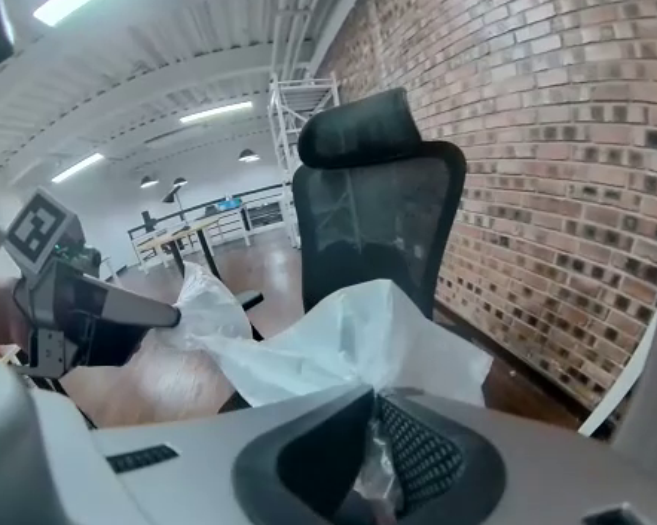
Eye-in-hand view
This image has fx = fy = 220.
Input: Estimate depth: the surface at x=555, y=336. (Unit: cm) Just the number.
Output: 53.2
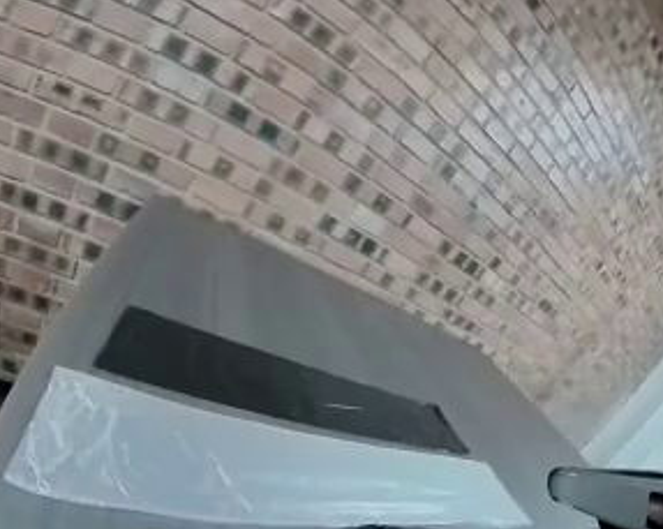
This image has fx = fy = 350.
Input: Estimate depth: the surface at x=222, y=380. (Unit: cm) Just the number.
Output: 29.9
